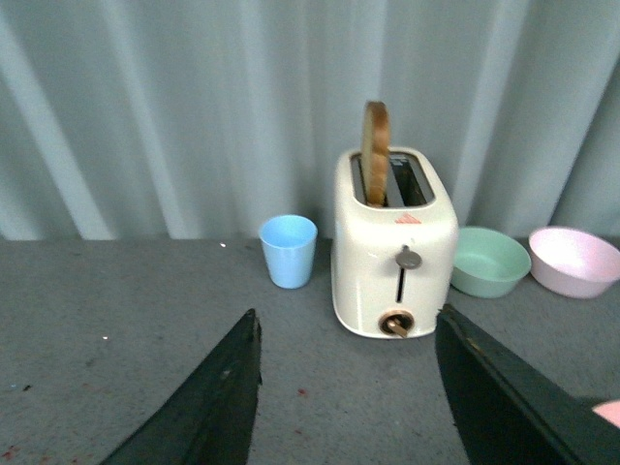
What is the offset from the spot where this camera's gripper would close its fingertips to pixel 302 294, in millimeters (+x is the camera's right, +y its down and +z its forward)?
(-19, 59, 448)

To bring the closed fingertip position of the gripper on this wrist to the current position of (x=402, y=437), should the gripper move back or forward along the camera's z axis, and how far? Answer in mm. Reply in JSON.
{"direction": "forward", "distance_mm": 277}

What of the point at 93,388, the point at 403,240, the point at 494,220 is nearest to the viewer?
the point at 403,240

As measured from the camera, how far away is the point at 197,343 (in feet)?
1.572

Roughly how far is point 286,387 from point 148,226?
0.409 metres

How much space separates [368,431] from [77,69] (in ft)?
1.913

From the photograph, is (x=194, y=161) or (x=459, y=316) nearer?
(x=459, y=316)

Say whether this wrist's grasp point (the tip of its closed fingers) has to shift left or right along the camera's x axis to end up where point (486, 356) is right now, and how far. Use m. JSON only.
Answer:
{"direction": "right", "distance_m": 0.027}

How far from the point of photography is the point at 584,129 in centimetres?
52.1

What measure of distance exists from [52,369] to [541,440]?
0.529m

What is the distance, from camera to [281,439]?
0.379m

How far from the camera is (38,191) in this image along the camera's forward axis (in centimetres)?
64.7

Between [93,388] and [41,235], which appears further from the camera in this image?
[41,235]

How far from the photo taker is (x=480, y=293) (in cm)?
52.8

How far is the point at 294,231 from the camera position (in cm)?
57.4

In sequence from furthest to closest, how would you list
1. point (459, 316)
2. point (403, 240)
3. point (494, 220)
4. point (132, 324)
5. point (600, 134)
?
point (494, 220), point (600, 134), point (132, 324), point (403, 240), point (459, 316)

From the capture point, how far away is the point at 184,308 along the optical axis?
0.531 m

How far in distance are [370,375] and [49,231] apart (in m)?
0.611

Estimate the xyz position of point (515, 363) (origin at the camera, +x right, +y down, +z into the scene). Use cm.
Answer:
(4.1, 2.5, 7.6)

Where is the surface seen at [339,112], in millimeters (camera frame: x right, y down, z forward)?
(43, -179, 550)

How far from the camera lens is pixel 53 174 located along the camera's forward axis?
59.3 centimetres

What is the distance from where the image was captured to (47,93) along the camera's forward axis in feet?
1.679

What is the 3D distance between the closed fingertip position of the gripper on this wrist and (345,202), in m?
0.336

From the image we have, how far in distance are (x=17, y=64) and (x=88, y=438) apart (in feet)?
1.504

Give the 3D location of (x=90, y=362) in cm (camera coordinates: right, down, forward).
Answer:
(-26.1, 14.8, 45.7)

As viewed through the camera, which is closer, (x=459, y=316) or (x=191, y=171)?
(x=459, y=316)

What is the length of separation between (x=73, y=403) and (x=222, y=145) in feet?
1.259
